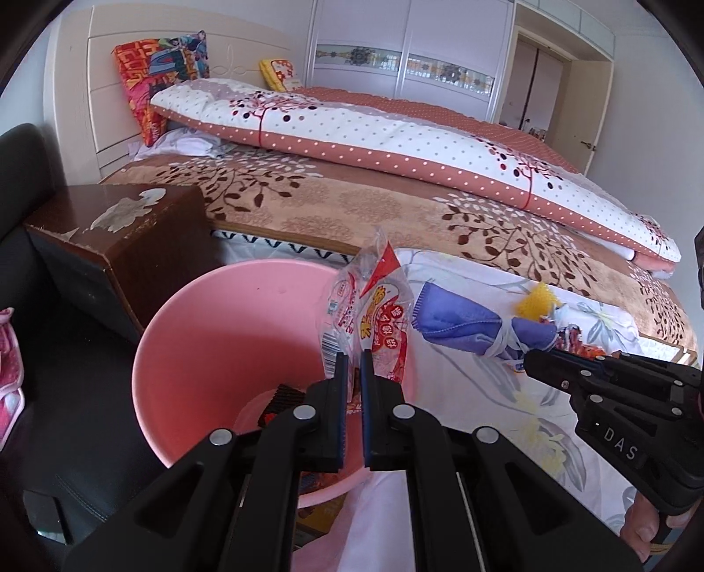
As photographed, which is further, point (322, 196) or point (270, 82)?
point (270, 82)

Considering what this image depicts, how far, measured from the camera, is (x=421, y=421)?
0.074 meters

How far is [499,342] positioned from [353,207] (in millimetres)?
329

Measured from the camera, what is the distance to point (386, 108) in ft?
3.725

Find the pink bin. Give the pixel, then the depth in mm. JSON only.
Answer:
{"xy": [211, 352], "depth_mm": 259}

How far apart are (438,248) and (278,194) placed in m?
0.272

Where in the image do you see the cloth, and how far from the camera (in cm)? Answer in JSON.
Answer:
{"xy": [475, 325], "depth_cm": 15.8}

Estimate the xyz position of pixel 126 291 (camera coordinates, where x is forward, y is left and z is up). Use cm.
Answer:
(22.1, 25.0, -0.1)

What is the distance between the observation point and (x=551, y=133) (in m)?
2.248

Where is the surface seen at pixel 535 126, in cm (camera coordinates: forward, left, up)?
(239.8, -232.5, 208.2)

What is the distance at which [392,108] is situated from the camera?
45.55 inches

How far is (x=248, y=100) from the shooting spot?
0.505m

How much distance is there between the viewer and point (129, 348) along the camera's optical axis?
30.8cm

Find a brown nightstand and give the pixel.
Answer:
(118, 237)

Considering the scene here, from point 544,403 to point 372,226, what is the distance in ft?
1.071

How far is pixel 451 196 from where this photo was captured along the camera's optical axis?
0.501 m

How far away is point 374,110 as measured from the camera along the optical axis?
524 mm

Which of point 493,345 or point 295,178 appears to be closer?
point 493,345

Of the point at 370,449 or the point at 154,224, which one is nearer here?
the point at 370,449

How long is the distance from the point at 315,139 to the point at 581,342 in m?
0.581
